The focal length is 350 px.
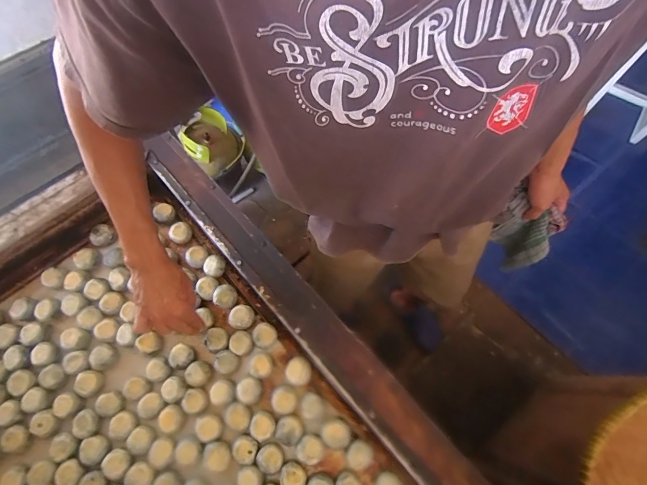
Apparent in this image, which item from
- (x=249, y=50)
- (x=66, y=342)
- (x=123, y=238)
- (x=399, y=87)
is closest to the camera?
(x=249, y=50)

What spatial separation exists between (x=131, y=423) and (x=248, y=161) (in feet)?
3.72

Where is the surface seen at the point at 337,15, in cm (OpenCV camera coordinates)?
(0.8, -13.3, 20.6)

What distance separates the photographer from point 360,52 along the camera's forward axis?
0.738 feet

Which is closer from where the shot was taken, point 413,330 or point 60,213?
point 60,213

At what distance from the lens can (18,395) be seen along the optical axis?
1.852ft

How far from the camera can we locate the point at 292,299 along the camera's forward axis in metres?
0.55

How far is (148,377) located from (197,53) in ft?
1.69

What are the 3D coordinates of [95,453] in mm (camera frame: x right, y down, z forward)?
(-340, 315, 525)

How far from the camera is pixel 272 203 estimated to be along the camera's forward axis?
170.8 cm

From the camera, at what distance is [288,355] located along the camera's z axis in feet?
1.89

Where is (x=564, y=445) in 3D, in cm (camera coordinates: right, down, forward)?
(62.5, 52.5, 90.9)

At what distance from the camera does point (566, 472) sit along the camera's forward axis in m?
0.84

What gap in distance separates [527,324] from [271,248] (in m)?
1.18

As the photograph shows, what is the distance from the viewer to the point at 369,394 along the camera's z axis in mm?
513

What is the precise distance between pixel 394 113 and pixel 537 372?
131.2cm

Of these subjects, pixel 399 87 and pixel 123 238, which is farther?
pixel 123 238

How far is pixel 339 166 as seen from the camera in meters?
0.34

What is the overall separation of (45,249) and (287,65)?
2.112 feet

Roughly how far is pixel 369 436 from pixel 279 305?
0.26 meters

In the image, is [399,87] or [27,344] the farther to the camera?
[27,344]

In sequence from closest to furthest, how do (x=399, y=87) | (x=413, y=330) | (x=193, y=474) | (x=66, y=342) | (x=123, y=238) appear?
(x=399, y=87), (x=123, y=238), (x=193, y=474), (x=66, y=342), (x=413, y=330)

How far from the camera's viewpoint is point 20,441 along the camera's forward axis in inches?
21.14
